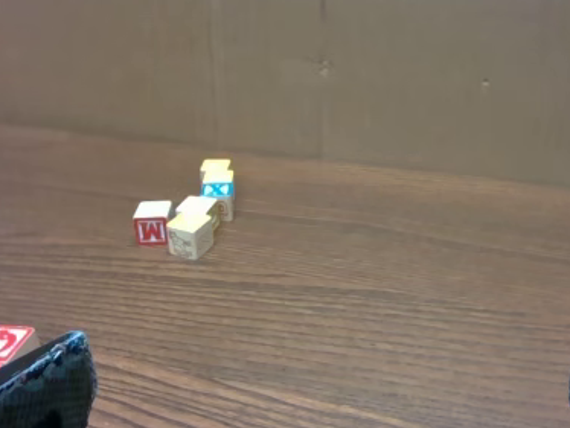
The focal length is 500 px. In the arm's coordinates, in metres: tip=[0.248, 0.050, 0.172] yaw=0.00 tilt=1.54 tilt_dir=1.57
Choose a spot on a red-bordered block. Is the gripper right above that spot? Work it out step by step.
Red-bordered block: at (0, 341)
Going straight down, the gripper lands: below the picture
Error right in the picture ≈ -0.203 m
Error up in the picture ≈ 0.158 m
Picture right, in the arm's axes = (cos(yaw), sin(yaw)) = (cos(0.00), sin(0.00)) = (1.000, 0.000)
Picture up, in the arm's axes = (-sin(yaw), cos(yaw)) = (0.000, 1.000)
Move = error right · picture right + error up · picture up = -0.203 · (1.000, 0.000) + 0.158 · (0.000, 1.000) = (-0.203, 0.158) m
Target = tip + move = (0.248, 0.050) + (-0.203, 0.158) = (0.045, 0.208) m
Length of the move = √((-0.203)² + 0.158²) = 0.257 m
Lined up (within 0.02 m)? 0.257 ≥ 0.02, so no
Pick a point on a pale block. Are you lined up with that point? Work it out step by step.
Pale block: at (189, 227)
Going straight down, the gripper lands: below the picture
Error right in the picture ≈ -0.121 m
Error up in the picture ≈ 0.300 m
Picture right, in the arm's axes = (cos(yaw), sin(yaw)) = (cos(0.00), sin(0.00)) = (1.000, 0.000)
Picture up, in the arm's axes = (-sin(yaw), cos(yaw)) = (0.000, 1.000)
Move = error right · picture right + error up · picture up = -0.121 · (1.000, 0.000) + 0.300 · (0.000, 1.000) = (-0.121, 0.300) m
Target = tip + move = (0.248, 0.050) + (-0.121, 0.300) = (0.127, 0.350) m
Length of the move = √((-0.121)² + 0.300²) = 0.323 m
Lined up (within 0.02 m)? 0.323 ≥ 0.02, so no
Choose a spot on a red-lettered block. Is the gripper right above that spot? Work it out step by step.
Red-lettered block: at (153, 214)
Going straight down, the gripper lands: below the picture
Error right in the picture ≈ -0.161 m
Error up in the picture ≈ 0.322 m
Picture right, in the arm's axes = (cos(yaw), sin(yaw)) = (cos(0.00), sin(0.00)) = (1.000, 0.000)
Picture up, in the arm's axes = (-sin(yaw), cos(yaw)) = (0.000, 1.000)
Move = error right · picture right + error up · picture up = -0.161 · (1.000, 0.000) + 0.322 · (0.000, 1.000) = (-0.161, 0.322) m
Target = tip + move = (0.248, 0.050) + (-0.161, 0.322) = (0.087, 0.372) m
Length of the move = √((-0.161)² + 0.322²) = 0.360 m
Lined up (within 0.02 m)? 0.360 ≥ 0.02, so no
